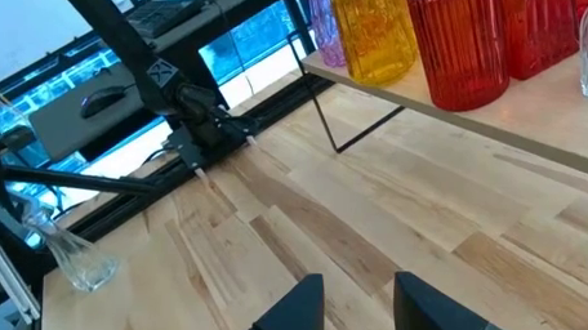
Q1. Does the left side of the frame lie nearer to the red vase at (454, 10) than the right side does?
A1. no

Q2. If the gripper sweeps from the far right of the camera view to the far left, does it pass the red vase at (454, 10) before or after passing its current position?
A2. before

